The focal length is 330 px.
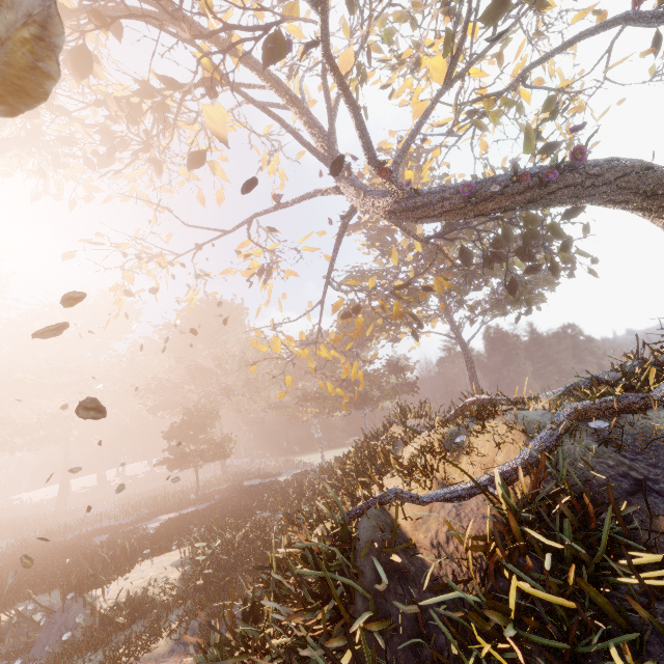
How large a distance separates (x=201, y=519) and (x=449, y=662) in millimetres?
23752

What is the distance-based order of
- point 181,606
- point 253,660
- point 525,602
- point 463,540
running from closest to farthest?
1. point 525,602
2. point 463,540
3. point 253,660
4. point 181,606

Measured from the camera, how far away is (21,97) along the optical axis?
0.81 meters

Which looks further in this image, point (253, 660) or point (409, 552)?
point (253, 660)

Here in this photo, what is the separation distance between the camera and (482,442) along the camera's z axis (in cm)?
738

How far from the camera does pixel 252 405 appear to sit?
5153 centimetres

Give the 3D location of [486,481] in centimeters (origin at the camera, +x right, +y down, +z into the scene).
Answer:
(252, 245, 543)

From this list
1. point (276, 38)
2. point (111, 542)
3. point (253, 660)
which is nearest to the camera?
point (253, 660)

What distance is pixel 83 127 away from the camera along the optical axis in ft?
51.7

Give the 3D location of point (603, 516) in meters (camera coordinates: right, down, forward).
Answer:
(3.82, 2.59, 4.68)

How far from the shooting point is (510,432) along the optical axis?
21.7 ft

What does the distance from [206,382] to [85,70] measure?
1694 inches

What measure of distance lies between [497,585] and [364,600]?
163cm

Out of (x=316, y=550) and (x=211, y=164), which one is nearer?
(x=316, y=550)

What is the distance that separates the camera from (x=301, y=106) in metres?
12.8

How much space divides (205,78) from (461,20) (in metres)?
9.13

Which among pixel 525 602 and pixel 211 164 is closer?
pixel 525 602

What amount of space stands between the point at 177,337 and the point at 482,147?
1795 inches

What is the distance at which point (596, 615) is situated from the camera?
11.2ft

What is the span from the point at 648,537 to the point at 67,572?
914 inches

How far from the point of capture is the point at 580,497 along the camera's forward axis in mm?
4586

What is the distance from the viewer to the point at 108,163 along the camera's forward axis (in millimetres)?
15570

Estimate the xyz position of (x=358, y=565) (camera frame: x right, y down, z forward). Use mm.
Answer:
(355, 3144, 4461)
